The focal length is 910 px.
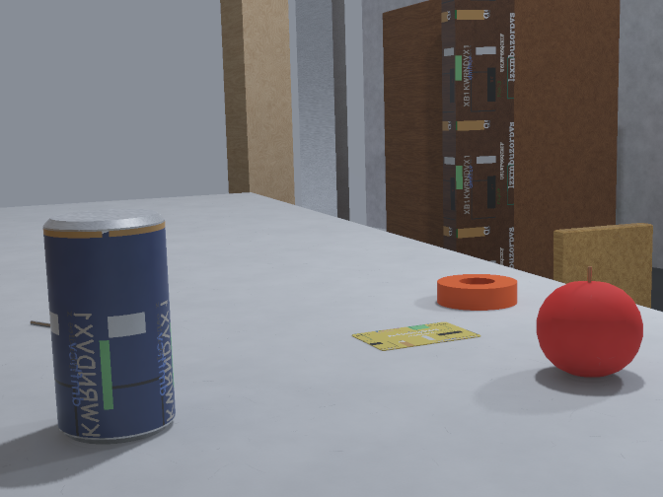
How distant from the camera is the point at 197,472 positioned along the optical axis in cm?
45.1

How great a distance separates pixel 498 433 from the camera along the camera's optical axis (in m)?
0.496

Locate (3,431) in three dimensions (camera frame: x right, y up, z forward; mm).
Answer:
(-187, -104, 516)

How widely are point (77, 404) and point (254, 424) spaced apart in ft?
0.324

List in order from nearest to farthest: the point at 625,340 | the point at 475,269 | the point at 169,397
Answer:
the point at 169,397 → the point at 625,340 → the point at 475,269

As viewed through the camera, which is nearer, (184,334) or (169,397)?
(169,397)

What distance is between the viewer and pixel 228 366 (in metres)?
0.638

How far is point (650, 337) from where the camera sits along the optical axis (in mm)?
687

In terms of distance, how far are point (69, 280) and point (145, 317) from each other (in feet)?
0.146

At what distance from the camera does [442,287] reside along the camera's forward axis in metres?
0.809

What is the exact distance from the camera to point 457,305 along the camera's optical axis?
797 mm

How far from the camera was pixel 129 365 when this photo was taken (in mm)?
486

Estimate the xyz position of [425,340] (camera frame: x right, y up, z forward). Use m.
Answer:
(0.071, -0.070, 0.691)

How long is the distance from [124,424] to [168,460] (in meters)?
0.037

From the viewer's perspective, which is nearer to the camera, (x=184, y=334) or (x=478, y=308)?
(x=184, y=334)

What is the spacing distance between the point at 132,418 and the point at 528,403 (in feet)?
0.754

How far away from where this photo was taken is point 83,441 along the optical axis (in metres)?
0.494
